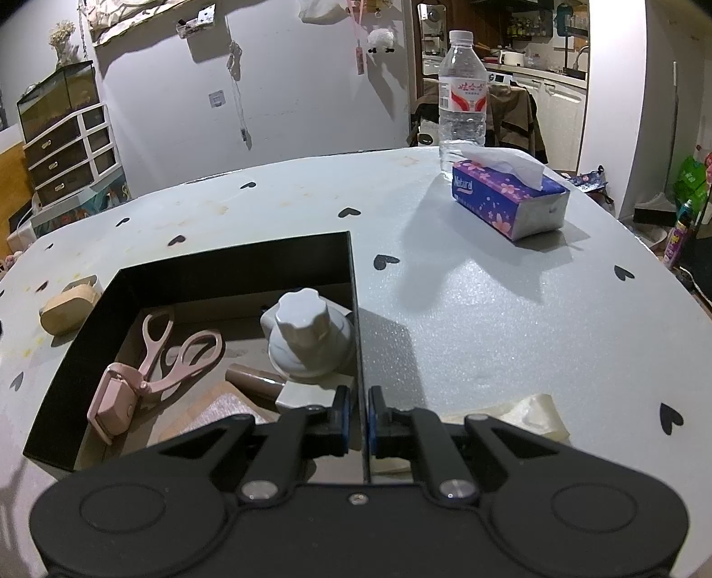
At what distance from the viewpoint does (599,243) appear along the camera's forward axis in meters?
0.32

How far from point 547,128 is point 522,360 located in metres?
2.14

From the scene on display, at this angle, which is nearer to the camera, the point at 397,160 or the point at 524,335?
the point at 524,335

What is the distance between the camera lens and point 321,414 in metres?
0.09

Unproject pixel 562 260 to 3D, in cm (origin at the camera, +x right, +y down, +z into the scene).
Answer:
(20.8, -3.2, 29.5)

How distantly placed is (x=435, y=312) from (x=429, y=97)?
0.97 metres

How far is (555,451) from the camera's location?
5.9 centimetres

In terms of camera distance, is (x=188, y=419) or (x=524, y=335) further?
(x=524, y=335)

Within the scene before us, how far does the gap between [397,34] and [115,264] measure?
41.26 inches

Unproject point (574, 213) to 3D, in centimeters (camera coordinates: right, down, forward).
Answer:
(28.8, -10.5, 37.1)

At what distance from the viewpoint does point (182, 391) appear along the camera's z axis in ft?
0.70

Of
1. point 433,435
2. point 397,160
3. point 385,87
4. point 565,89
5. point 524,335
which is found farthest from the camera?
point 565,89

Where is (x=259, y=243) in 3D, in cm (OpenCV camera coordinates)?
(-6.8, -3.2, 23.0)

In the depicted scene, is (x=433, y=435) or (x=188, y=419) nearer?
(x=433, y=435)

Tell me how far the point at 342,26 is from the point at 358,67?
0.526ft

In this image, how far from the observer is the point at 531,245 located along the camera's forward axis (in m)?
0.32

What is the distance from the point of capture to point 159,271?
23.6 cm

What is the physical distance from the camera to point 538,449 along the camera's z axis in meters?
0.06

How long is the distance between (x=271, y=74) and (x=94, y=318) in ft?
3.48

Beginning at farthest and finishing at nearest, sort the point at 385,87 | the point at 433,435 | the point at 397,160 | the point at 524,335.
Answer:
the point at 385,87 > the point at 397,160 > the point at 524,335 > the point at 433,435

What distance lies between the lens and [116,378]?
0.18m

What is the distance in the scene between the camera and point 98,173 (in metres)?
0.90

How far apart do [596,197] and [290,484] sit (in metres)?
1.87
